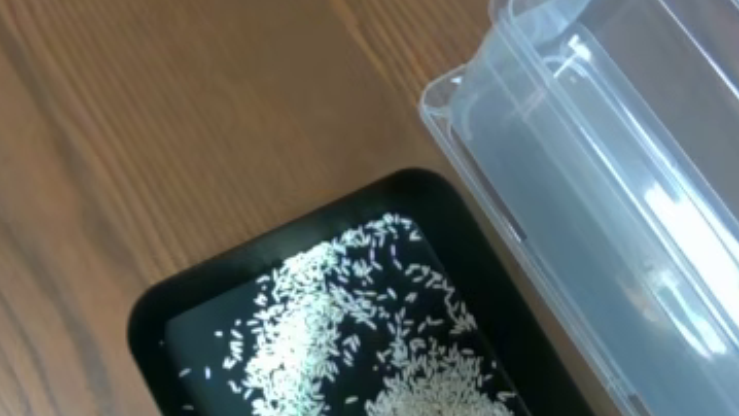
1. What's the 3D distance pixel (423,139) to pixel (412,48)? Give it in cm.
6.4
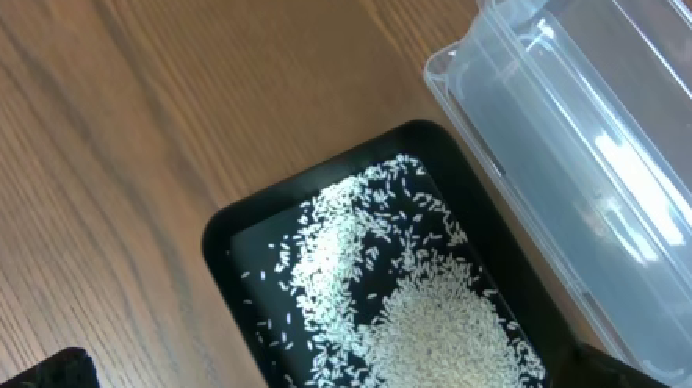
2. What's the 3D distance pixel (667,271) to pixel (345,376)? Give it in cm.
20.4
